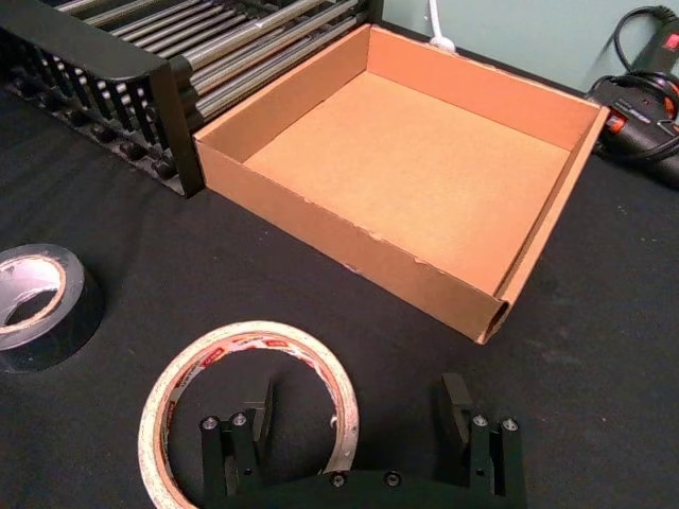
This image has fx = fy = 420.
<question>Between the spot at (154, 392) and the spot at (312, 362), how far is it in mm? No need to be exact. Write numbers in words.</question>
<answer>seventy-two millimetres</answer>
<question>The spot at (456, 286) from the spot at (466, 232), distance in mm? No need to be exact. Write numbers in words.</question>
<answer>seventy-five millimetres</answer>
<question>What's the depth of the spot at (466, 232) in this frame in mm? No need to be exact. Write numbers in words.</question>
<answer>two hundred sixty millimetres</answer>
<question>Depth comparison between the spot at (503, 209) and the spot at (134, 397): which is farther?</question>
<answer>the spot at (503, 209)</answer>
